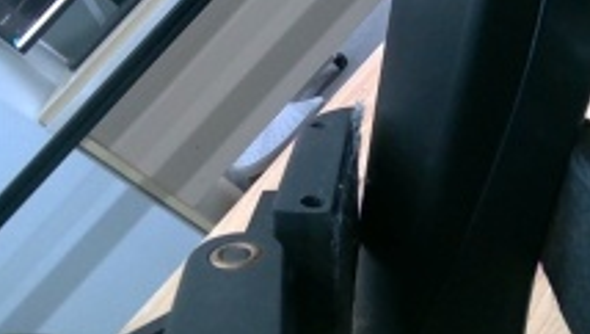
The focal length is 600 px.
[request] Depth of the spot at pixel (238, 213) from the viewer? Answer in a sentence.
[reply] The camera sees the spot at pixel (238, 213) at a depth of 588 millimeters.
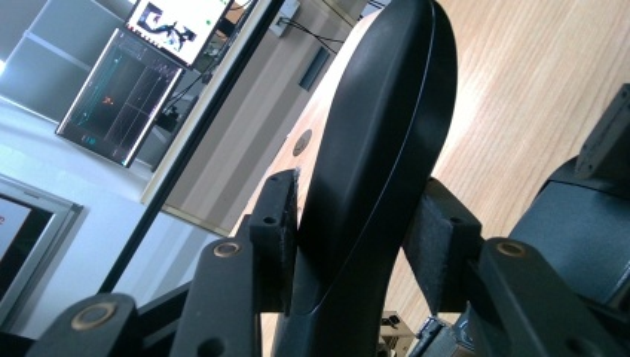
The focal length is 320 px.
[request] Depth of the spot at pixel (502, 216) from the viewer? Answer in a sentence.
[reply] The camera sees the spot at pixel (502, 216) at a depth of 185 millimeters.
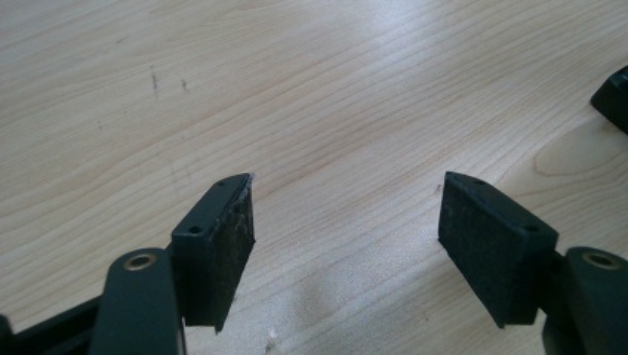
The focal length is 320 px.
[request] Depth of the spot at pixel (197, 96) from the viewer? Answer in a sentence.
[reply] The camera sees the spot at pixel (197, 96) at a depth of 220 millimeters.
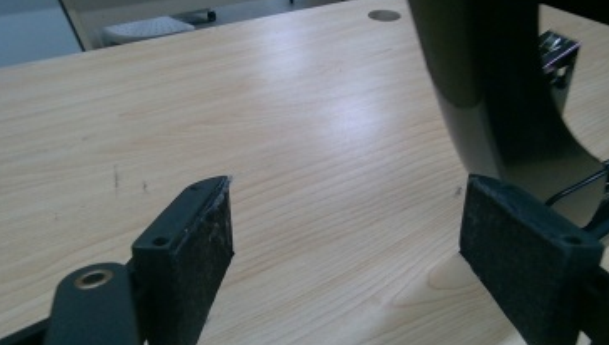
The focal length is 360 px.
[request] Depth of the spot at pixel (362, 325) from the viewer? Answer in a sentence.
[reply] The camera sees the spot at pixel (362, 325) at a depth of 202 millimeters.
